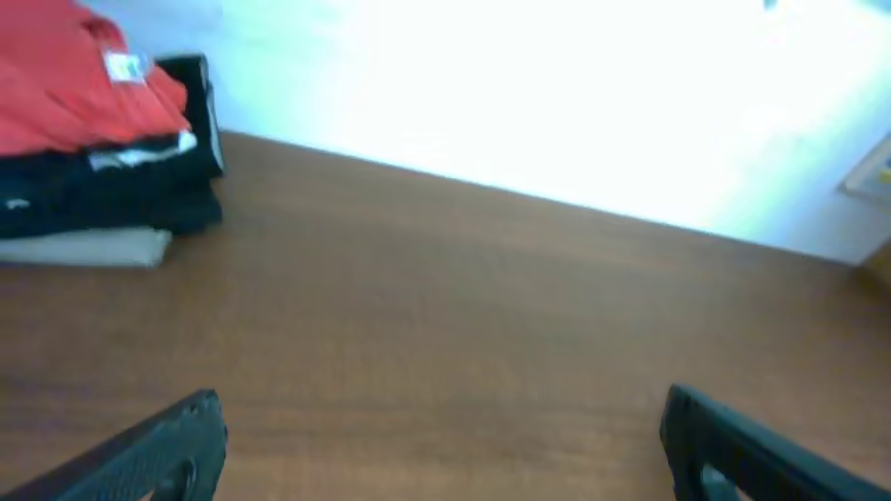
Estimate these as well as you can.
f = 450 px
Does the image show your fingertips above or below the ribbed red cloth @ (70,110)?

Below

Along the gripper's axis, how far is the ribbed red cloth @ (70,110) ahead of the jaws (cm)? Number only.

27.6

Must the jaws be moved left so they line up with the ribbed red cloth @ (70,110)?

Yes

